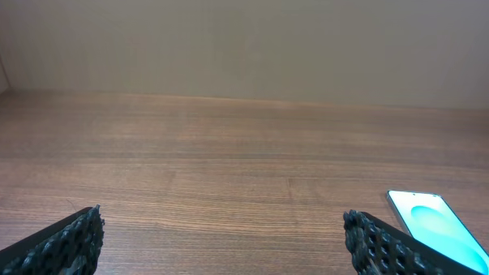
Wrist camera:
the phone depth: 31 cm
gripper-frame in-plane gripper move to the phone: 24 cm right / 17 cm down
